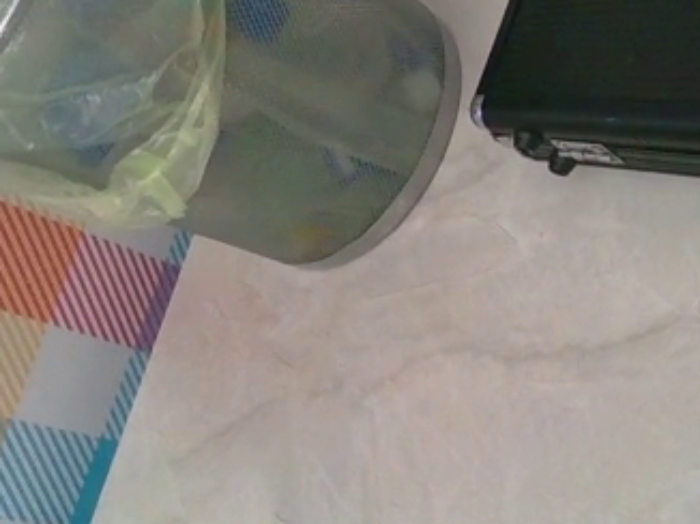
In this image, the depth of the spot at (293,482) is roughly 55.7 cm.
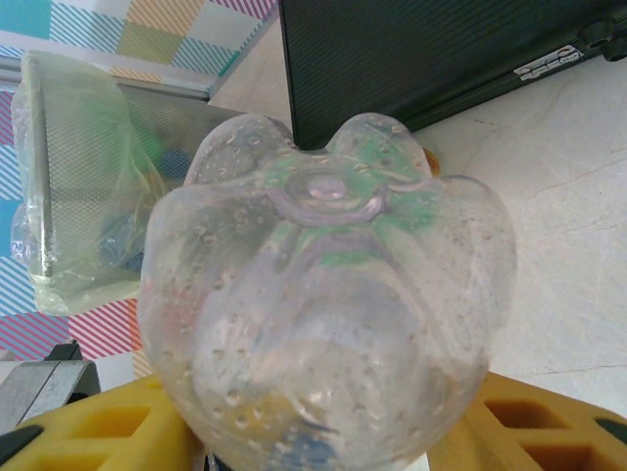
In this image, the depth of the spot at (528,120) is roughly 27.3 cm.
